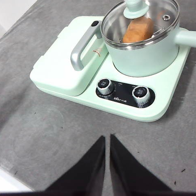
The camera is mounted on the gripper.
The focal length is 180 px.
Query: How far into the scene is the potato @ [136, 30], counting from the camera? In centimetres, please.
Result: about 36.0 cm
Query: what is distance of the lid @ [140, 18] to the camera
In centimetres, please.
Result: about 35.7 cm
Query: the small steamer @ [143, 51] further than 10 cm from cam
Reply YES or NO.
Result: YES
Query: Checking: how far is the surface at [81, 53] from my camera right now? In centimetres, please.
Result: about 43.1 cm
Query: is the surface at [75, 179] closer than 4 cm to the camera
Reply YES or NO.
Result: NO
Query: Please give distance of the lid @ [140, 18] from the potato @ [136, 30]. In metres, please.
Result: about 0.022 m
